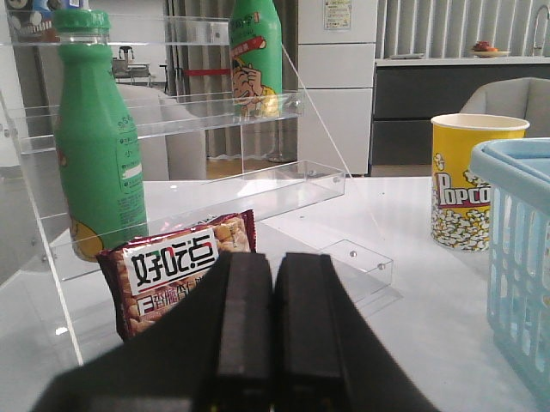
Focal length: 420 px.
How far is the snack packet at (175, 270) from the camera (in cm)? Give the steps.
True size ≈ 14.1 cm
Opposite edges: (112, 296), (255, 239)
Apparent size = √((255 − 112)² + (296 − 239)²) = 154 px
Depth = focal length × true size ÷ apparent size = 420 × 14.1 ÷ 154 = 38.5 cm
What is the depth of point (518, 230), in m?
0.327
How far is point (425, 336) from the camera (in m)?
0.407
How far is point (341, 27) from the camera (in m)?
3.082
